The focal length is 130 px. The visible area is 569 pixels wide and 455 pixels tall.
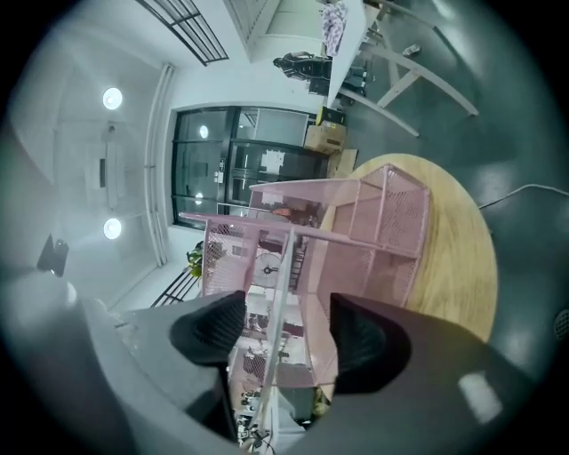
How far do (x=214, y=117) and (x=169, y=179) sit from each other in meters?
2.218

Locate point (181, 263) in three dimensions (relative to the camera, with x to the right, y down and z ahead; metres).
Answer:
(-3.520, 1.201, 3.795)

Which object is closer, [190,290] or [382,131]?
[382,131]

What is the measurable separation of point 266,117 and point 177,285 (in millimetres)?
5002

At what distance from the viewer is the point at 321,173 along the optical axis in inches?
122.44

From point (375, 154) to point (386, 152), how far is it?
0.187 metres

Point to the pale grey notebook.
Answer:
[281, 292]

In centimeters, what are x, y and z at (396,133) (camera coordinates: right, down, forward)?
(99.6, -85.4, 85.1)

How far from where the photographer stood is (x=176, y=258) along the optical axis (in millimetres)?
3796

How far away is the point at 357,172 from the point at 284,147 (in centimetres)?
318.7

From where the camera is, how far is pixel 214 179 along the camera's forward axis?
3.185 m

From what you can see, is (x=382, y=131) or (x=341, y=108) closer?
(x=382, y=131)

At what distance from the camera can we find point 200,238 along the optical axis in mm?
3539

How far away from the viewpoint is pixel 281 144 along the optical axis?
2.907 m

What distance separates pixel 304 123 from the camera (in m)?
2.735

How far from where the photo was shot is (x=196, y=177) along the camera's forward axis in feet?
10.803

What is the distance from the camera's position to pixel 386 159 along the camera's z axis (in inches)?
8.22

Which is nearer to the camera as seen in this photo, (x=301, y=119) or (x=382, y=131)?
(x=382, y=131)
